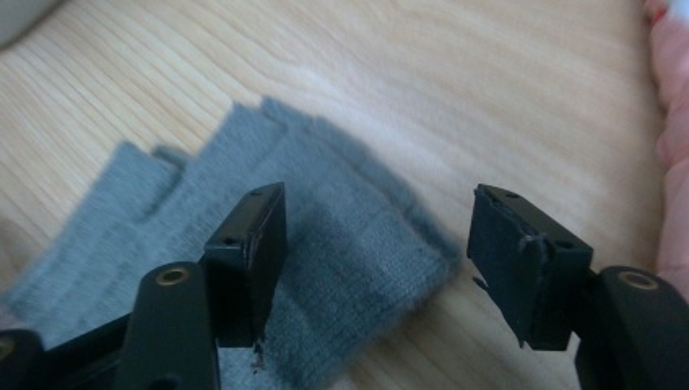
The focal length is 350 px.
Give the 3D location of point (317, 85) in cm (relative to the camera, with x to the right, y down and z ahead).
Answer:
(-1.0, -4.6, 14.6)

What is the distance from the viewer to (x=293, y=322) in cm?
9.6

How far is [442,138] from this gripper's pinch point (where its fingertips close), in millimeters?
45

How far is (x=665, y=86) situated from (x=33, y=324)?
22.0cm

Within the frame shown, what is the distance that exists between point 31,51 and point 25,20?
0.01 m

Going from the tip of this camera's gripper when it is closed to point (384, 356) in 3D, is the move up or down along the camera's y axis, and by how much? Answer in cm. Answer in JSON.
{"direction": "down", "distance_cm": 4.3}

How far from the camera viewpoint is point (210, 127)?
0.480 feet

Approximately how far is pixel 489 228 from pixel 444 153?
4.8 centimetres

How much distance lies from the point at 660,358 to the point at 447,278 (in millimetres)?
69

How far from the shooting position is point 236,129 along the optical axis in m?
0.13

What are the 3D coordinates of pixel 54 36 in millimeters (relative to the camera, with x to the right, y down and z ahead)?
(-144, -79, 174)

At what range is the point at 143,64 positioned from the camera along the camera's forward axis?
0.16m

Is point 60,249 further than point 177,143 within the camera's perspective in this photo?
No

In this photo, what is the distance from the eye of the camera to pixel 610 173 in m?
0.12

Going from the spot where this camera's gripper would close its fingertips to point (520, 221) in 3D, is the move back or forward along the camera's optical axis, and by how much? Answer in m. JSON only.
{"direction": "back", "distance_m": 0.035}

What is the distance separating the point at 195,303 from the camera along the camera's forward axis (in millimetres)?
59

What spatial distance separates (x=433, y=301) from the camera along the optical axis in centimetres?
11.4

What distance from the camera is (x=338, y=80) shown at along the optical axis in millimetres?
145

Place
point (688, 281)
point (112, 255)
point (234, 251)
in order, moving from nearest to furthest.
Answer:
point (234, 251) < point (688, 281) < point (112, 255)

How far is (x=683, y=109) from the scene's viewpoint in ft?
0.36

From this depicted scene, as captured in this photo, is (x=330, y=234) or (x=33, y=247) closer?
(x=330, y=234)

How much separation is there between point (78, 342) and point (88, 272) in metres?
0.07

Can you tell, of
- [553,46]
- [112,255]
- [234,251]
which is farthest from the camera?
[553,46]

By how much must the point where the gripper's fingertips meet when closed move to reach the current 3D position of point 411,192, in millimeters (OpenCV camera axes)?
(16, -9, 14)

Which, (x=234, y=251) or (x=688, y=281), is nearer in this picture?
(x=234, y=251)

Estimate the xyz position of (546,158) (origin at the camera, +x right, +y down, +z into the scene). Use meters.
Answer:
(0.072, -0.013, 0.124)

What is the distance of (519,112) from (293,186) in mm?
88
